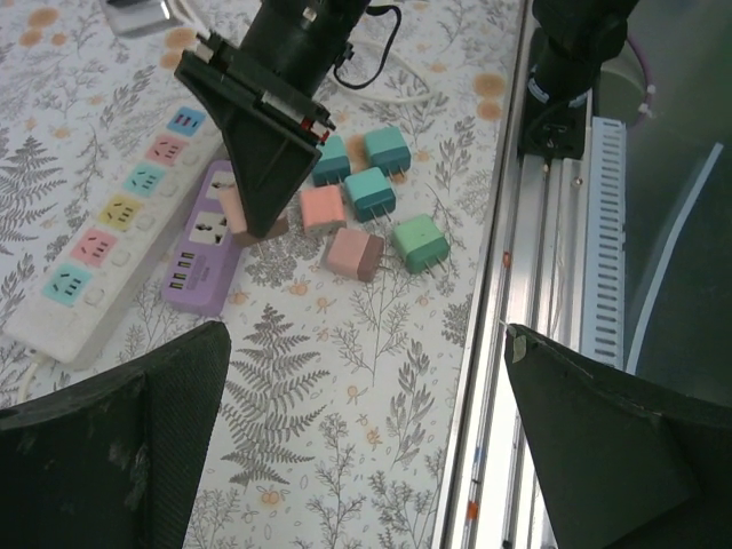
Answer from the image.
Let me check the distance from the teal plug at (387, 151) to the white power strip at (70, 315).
34.0 centimetres
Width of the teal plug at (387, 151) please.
4.3 centimetres
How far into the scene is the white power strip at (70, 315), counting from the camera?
39.8 centimetres
